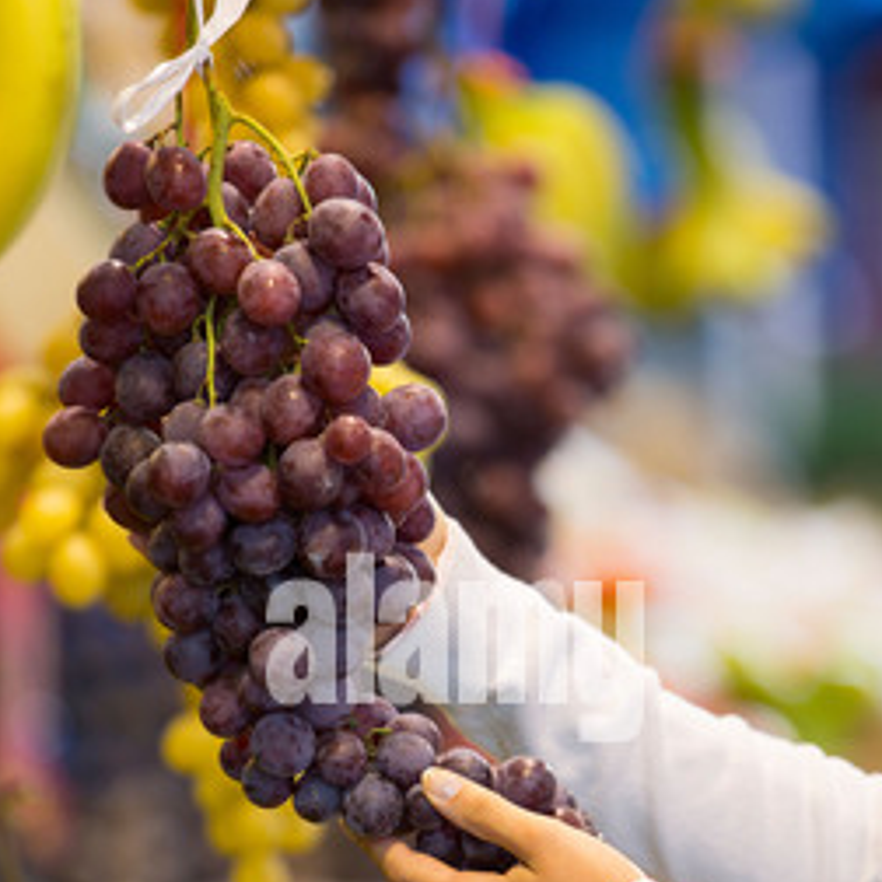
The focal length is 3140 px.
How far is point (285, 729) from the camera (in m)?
1.193
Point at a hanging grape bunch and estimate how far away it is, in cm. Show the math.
Pixel: (271, 470)
Endpoints: (187, 148), (369, 834)
Span in the image = √((369 − 187)² + (834 − 148)²) = 710 px
Actual span ≈ 26.8 cm
Depth = focal length × actual span ÷ span in the image = 3140 × 26.8 ÷ 710 = 118.5 cm
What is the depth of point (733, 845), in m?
1.397
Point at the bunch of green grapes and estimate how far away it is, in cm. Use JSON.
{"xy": [117, 582], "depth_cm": 143.5}
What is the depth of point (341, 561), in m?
1.180
